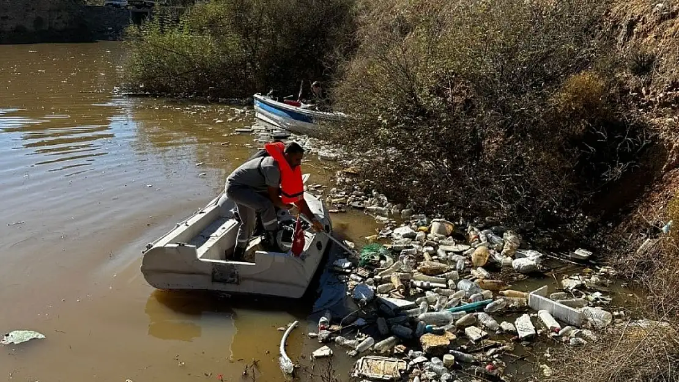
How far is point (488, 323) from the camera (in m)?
5.523
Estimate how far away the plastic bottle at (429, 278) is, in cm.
642.0
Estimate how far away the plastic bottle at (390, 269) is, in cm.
656.6
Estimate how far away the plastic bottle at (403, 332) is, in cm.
538.7
